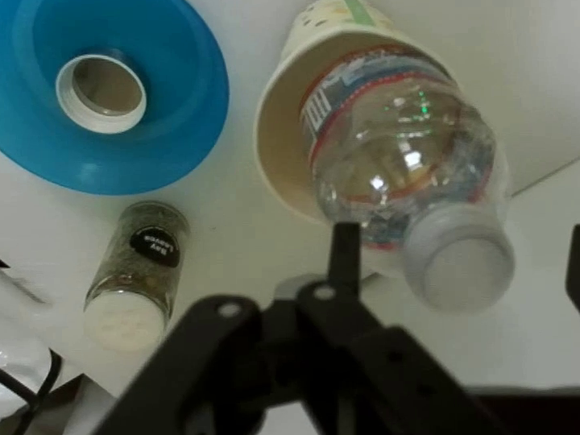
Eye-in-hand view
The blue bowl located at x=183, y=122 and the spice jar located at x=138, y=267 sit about 0.081 meters from each other.
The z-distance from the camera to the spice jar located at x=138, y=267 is 0.322 meters.
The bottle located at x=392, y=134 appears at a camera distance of 0.176 meters.
